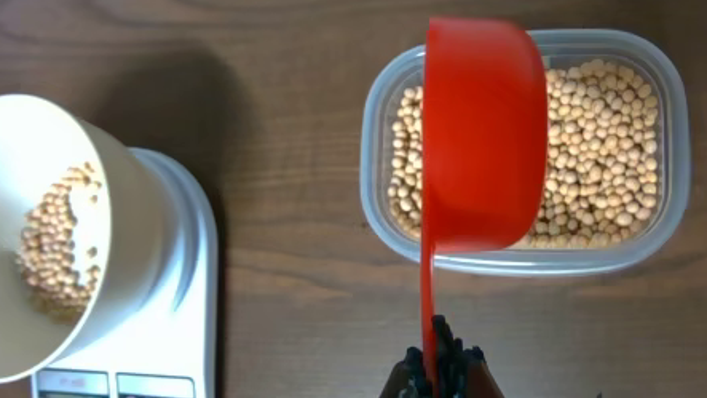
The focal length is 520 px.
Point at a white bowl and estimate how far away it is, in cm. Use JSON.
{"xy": [8, 144], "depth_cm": 33.5}
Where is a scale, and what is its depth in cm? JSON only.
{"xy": [122, 397], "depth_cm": 36.6}
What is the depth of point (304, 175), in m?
0.364
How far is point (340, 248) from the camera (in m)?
0.352
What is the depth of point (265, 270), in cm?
36.5
